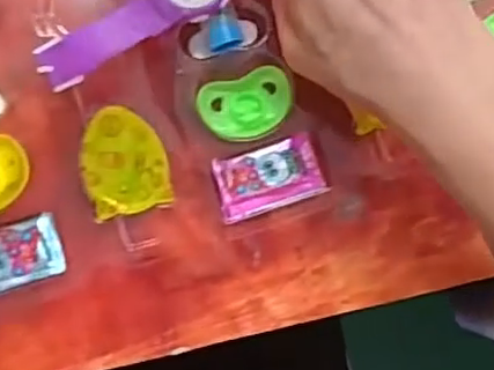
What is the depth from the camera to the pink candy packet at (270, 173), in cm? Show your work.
Edge pixels: (218, 194), (320, 161)
Physical size parallel to the image plane ≈ 5.4 cm
Apparent size = √((320 − 218)² + (194 − 161)²) = 107 px
Focal length ≈ 720 px
Depth = focal length × physical size ÷ apparent size = 720 × 5.4 ÷ 107 = 36.3 cm
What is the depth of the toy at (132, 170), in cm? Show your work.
Edge pixels: (116, 104), (116, 218)
Physical size parallel to the image plane ≈ 5.6 cm
Apparent size = 218 − 104 = 114 px
Depth = focal length × physical size ÷ apparent size = 720 × 5.6 ÷ 114 = 35.4 cm
